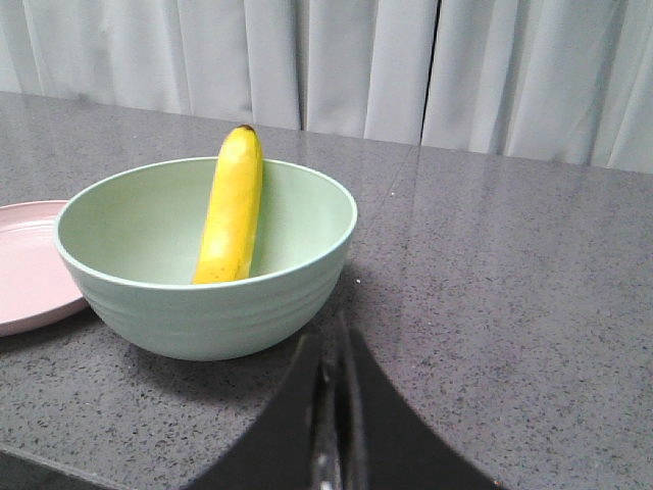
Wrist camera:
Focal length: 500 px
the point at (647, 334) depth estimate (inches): 15
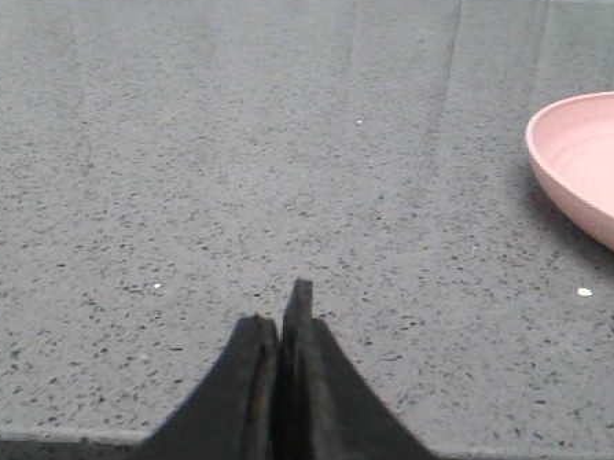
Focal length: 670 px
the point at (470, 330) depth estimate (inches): 9
